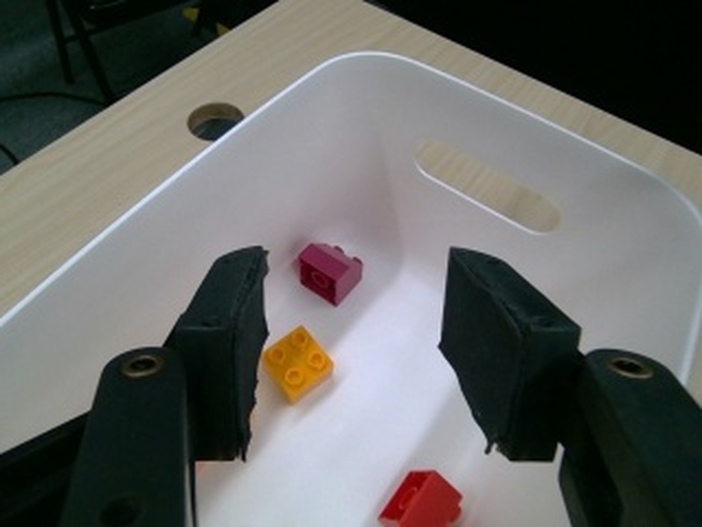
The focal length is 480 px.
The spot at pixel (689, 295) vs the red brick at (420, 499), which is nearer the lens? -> the spot at pixel (689, 295)
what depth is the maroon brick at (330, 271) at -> 29.6 centimetres
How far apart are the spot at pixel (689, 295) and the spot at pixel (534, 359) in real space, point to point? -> 14.0 centimetres
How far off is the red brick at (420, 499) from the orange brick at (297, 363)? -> 9.5 centimetres
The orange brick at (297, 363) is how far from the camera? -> 27.4 centimetres
